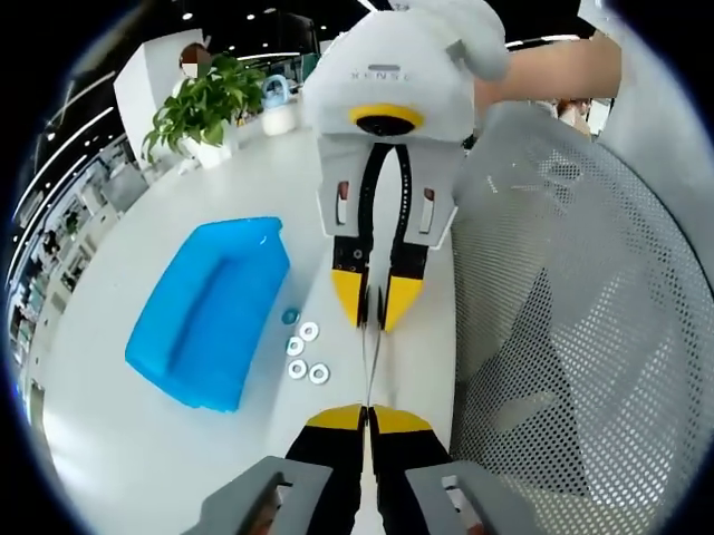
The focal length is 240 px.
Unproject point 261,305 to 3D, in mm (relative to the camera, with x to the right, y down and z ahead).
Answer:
(-91, 13, 183)

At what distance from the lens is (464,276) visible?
0.732ft

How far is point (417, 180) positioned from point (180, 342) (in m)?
0.256

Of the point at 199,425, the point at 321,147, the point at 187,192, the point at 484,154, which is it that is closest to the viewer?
the point at 321,147

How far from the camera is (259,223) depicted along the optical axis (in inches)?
7.76

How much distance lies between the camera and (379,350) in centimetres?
17.3

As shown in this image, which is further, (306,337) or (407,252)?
(306,337)

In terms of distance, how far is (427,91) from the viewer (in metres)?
0.051

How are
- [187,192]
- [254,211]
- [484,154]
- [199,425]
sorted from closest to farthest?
[199,425] → [484,154] → [254,211] → [187,192]

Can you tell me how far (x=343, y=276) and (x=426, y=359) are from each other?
0.086 meters

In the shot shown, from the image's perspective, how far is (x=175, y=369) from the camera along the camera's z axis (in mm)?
162

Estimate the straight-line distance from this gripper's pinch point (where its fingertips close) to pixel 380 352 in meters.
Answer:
0.058

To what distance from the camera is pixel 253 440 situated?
0.133m

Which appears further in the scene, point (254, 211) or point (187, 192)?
point (187, 192)

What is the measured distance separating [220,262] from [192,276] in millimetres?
42

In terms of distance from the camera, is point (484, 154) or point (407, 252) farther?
point (484, 154)

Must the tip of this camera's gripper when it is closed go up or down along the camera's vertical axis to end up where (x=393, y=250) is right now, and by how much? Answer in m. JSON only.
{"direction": "up", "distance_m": 0.083}

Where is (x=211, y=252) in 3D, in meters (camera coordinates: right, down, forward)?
(-0.184, -0.044, 0.226)

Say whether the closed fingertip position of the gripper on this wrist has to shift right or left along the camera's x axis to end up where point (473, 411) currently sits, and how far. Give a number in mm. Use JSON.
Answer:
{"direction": "right", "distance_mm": 72}

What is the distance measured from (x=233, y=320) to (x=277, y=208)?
20.8 centimetres

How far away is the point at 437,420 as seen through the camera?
0.454ft

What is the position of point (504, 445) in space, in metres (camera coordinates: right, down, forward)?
(0.086, 0.099, 0.107)

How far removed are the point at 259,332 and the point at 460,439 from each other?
0.179m

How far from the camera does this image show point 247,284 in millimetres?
160

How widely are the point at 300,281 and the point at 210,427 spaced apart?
161mm

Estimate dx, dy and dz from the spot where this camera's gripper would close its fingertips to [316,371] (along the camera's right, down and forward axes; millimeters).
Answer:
(-43, 3, 51)

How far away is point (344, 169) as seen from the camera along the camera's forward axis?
123mm
